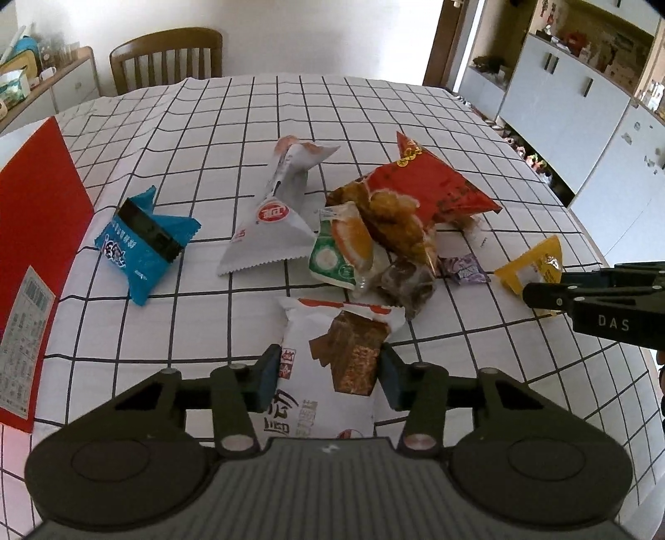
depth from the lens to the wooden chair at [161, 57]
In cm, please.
75.8 cm from the camera.
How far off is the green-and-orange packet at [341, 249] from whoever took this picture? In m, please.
0.183 m, roughly.
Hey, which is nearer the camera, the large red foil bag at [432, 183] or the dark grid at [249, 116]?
the large red foil bag
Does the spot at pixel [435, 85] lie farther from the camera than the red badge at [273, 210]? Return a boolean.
true
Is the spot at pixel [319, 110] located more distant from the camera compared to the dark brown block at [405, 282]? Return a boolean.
true
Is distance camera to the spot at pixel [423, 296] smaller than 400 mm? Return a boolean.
true
